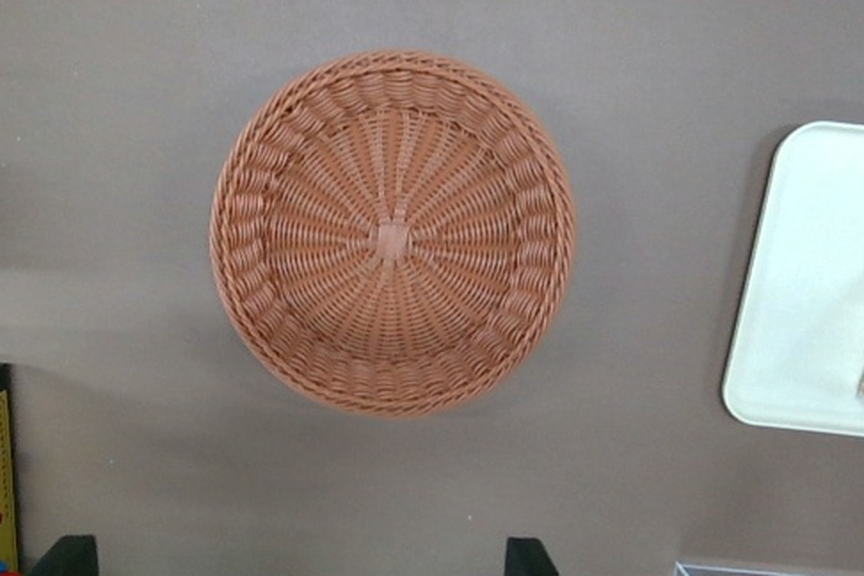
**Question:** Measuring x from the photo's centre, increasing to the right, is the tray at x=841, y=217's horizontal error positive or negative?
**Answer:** Positive.

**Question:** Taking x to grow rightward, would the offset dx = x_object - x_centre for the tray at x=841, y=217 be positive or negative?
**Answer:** Positive.

